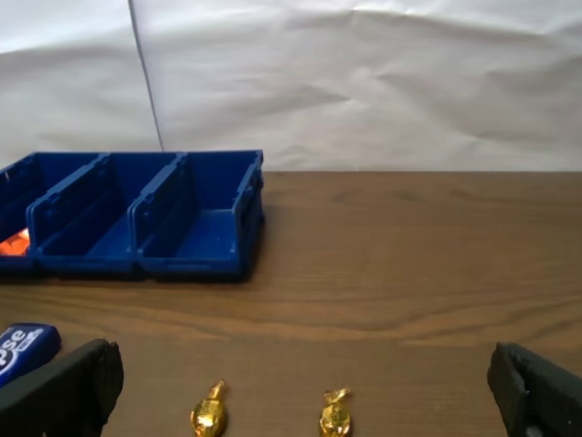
From the camera's view, does the tray at x=107, y=211 sit left or right of the gripper?
Answer:
Left
Is advancing the gripper 500 millimeters enough to take its fingertips past the tray at x=107, y=211? Return a boolean.
Answer:
True
